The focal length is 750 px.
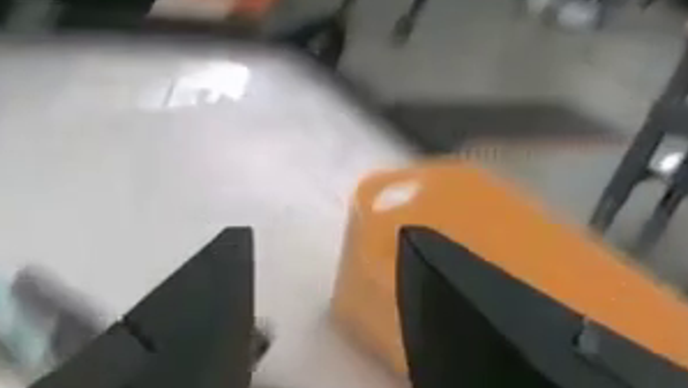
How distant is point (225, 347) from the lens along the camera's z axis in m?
0.07

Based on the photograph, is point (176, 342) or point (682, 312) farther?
point (682, 312)

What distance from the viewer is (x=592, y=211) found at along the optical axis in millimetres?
3080

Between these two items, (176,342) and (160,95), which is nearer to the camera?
(176,342)

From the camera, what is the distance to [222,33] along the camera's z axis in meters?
0.80

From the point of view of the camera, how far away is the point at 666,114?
2.86m

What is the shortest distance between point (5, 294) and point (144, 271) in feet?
0.28

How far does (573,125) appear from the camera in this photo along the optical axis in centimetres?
398.6

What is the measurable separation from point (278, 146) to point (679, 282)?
96.15 inches

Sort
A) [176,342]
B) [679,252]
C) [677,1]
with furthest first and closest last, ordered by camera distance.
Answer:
[677,1] > [679,252] > [176,342]

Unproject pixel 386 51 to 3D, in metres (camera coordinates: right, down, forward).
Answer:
(0.213, -0.759, 3.977)

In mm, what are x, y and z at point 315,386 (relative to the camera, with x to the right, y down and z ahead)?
(-18, 103, 414)

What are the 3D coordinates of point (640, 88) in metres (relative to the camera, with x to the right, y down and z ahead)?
(1.840, -0.674, 4.900)

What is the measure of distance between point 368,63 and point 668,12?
2.28 metres

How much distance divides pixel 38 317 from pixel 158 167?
0.646 feet

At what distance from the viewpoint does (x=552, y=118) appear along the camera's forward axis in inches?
155.31

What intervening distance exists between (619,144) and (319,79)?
3.46 metres

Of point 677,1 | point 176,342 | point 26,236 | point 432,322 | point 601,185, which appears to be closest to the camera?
point 176,342

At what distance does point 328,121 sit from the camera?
732 millimetres

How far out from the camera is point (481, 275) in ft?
0.29

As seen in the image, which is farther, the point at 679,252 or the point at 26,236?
the point at 679,252

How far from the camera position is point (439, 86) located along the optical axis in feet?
12.39

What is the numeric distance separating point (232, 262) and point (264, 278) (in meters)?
0.39
